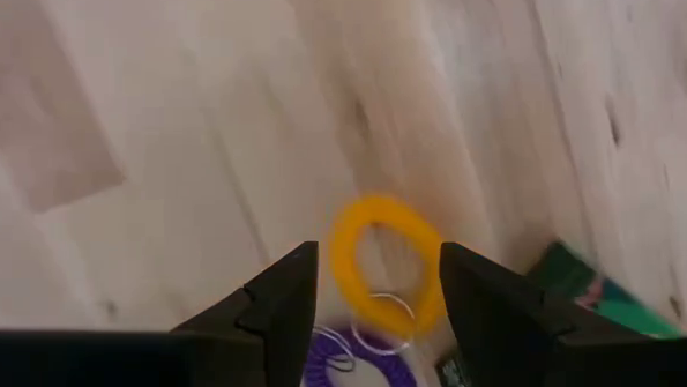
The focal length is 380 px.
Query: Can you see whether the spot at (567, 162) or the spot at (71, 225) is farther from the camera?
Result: The spot at (71, 225)
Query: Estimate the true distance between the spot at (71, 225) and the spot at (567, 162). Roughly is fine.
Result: About 20 centimetres
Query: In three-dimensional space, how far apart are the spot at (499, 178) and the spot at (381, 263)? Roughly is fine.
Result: About 6 centimetres
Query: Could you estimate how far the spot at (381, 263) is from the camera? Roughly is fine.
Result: About 15 centimetres
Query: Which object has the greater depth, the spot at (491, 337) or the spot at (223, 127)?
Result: The spot at (223, 127)
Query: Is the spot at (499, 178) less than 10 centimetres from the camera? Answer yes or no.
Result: No
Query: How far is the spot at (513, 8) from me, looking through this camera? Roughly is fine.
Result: About 12 centimetres
